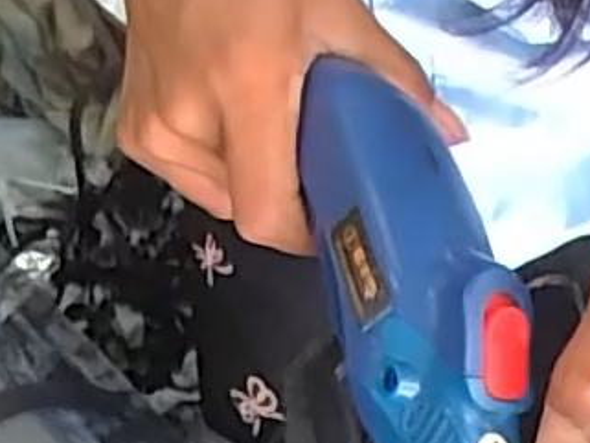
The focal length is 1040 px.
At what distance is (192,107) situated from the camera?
29.6 centimetres

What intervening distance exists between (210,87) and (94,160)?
0.884 meters

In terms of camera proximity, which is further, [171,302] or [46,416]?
[171,302]

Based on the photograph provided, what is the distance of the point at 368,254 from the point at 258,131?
0.176ft

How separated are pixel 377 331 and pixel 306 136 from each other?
0.224ft

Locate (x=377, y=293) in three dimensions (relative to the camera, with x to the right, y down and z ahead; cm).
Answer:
(2.0, 1.8, 25.2)

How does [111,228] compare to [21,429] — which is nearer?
[21,429]

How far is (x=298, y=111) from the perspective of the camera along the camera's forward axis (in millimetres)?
297

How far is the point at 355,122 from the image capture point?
0.286 m

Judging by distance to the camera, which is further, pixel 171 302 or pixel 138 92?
pixel 171 302

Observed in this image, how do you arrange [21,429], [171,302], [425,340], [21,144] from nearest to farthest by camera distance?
[425,340], [21,429], [171,302], [21,144]

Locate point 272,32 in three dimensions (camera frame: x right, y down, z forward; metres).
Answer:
(-0.006, -0.053, 0.296)

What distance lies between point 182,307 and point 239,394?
21.62 inches

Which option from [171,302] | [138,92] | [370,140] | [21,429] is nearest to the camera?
[370,140]

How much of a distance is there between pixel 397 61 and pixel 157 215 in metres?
0.817

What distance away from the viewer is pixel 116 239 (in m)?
1.104

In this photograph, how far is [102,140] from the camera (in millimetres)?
1208

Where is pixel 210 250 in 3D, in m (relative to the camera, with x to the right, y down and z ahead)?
(-0.043, 0.015, 0.540)

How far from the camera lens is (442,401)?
236 mm

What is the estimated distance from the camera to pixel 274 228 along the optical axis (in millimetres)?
290

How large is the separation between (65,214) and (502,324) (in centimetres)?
98.2

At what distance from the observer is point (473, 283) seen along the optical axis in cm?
23.7

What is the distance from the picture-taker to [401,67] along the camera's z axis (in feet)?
1.028
